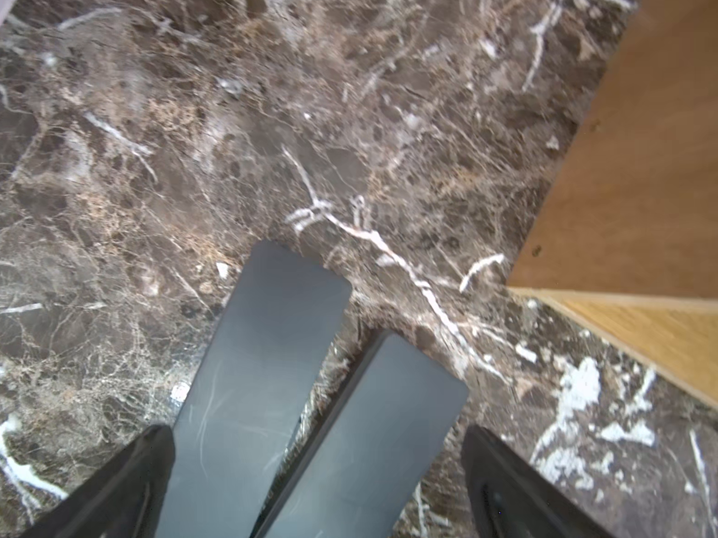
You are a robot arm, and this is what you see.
Measured from the camera, the point at (642, 315) is 24.6 centimetres away.
Measured from the camera, the point at (109, 103) is 18.3 centimetres away.
Measured from the camera, the point at (311, 402) is 21.3 centimetres away.
Measured from the camera, the point at (139, 96) is 18.8 centimetres away.
Measured from the camera, the point at (121, 230) is 18.5 centimetres away.
